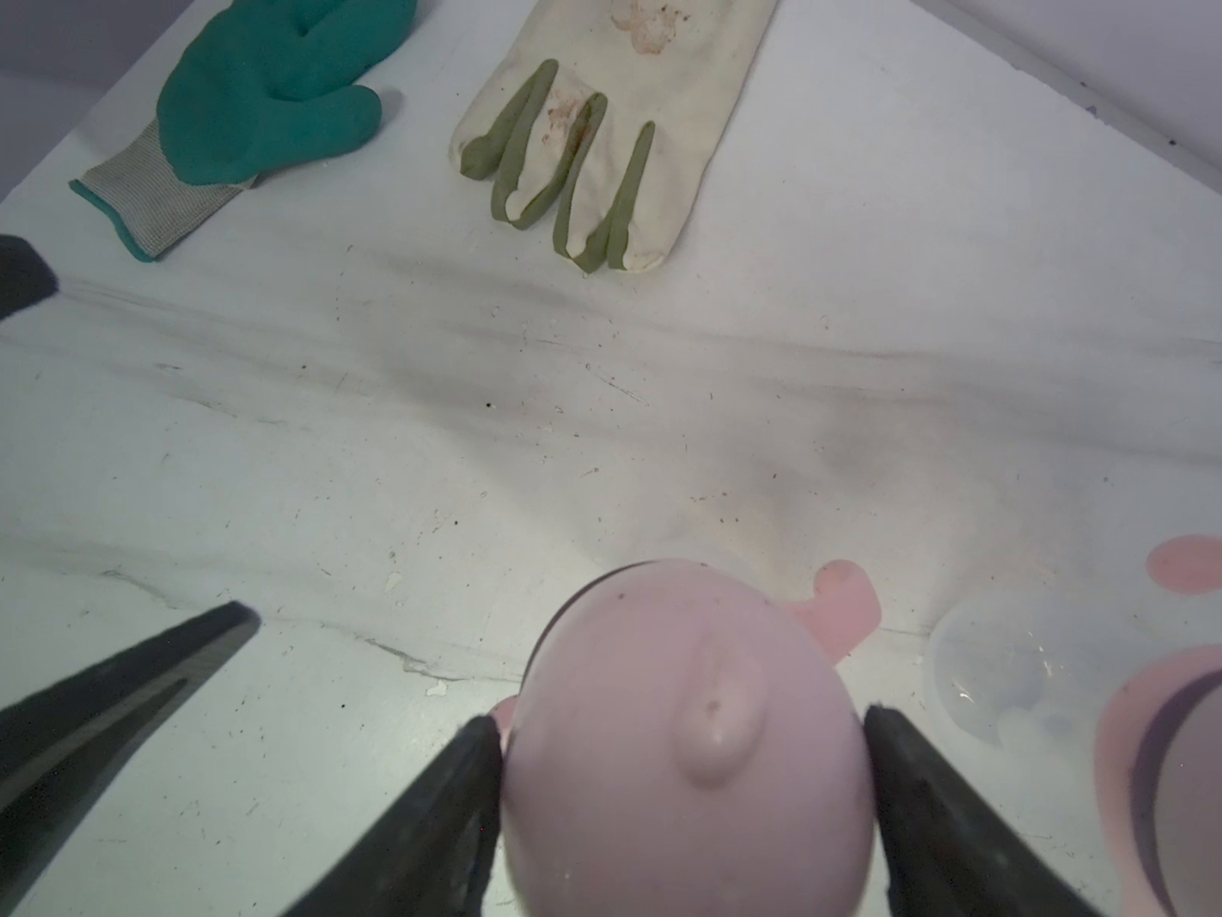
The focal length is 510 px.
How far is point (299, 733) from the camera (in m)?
0.255
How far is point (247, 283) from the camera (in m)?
0.298
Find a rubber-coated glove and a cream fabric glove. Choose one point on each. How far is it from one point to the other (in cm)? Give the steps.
Rubber-coated glove: pixel (263, 106), depth ≈ 29.2 cm
Cream fabric glove: pixel (593, 122), depth ≈ 28.5 cm
Gap in the image plane ≈ 19.0 cm
Depth gap = 29.2 − 28.5 = 0.7 cm
Distance = √(gap in the image plane² + depth gap²) = √(19.0² + 0.7²) = 19.0 cm
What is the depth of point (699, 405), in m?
0.269
